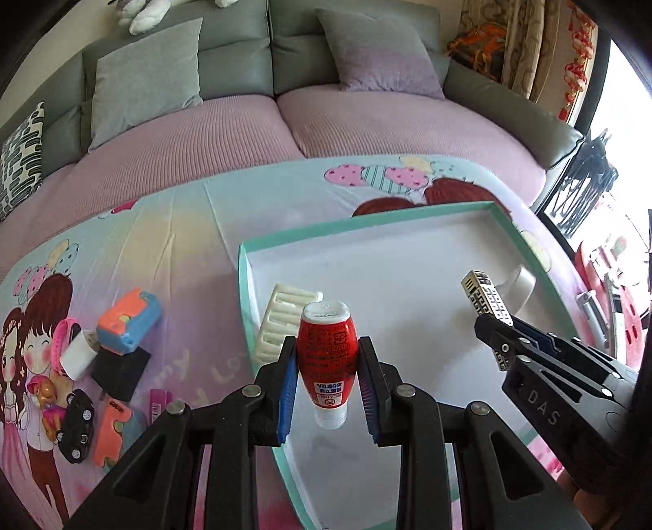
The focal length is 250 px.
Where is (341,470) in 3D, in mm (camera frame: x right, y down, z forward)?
(11, 127, 133)

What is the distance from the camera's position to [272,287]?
0.204m

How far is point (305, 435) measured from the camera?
5.73 inches

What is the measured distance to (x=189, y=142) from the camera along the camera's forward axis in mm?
379

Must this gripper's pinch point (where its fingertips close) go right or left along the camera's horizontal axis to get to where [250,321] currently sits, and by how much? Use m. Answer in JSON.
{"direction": "left", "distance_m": 0.050}

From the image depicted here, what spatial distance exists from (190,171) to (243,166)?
0.088 metres

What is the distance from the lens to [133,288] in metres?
0.199

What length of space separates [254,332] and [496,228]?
287 millimetres

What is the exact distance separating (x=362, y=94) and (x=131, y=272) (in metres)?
0.684

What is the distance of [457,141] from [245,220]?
0.485m

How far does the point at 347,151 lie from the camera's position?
396mm

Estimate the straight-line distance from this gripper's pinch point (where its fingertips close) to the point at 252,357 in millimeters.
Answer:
49

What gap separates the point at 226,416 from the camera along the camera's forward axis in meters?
0.065

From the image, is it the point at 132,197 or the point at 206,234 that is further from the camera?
the point at 132,197

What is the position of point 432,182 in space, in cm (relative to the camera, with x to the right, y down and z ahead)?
(14.8, -13.6, 30.4)

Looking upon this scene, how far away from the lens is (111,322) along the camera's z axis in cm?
13.1

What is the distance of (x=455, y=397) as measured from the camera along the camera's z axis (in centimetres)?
15.8

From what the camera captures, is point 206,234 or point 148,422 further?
point 206,234

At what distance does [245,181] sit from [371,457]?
0.318 meters

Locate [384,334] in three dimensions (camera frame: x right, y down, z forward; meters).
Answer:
(0.046, 0.041, 0.186)

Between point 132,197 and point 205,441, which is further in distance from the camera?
point 132,197

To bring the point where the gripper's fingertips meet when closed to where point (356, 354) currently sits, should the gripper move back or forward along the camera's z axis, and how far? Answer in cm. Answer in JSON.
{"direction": "back", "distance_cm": 2.3}

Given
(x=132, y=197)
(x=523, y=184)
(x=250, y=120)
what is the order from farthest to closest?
(x=523, y=184)
(x=250, y=120)
(x=132, y=197)

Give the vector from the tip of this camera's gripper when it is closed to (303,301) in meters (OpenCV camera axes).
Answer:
(-0.012, -0.023, 0.018)

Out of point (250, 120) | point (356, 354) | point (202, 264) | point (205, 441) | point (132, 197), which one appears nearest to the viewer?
point (205, 441)

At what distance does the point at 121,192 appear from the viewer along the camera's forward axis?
0.306 meters

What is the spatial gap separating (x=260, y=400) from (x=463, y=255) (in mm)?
237
